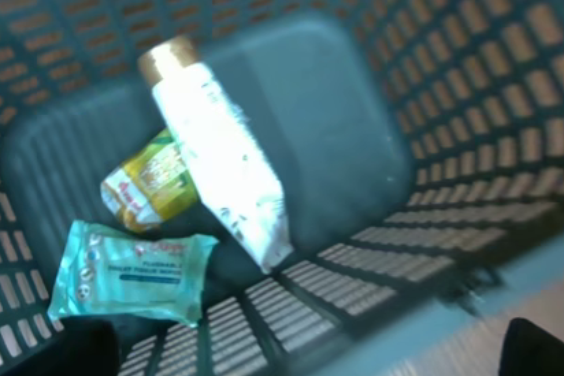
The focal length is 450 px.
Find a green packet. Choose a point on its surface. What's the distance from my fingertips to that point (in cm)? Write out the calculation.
Where the fingertips would meet: at (297, 344), depth ≈ 9.5 cm
Green packet: at (125, 275), depth ≈ 37.1 cm
Ahead = object depth − fingertip depth = 37.1 − 9.5 = 27.6 cm
Right of the fingertips ≈ -14.7 cm
Down from the fingertips ≈ 4.0 cm
Total distance = √(ahead² + right² + down²) = √(27.6² + (-14.7)² + 4.0²) = 31.5 cm
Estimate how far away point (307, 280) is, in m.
0.339
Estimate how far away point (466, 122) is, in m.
0.363
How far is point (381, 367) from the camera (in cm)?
18.5
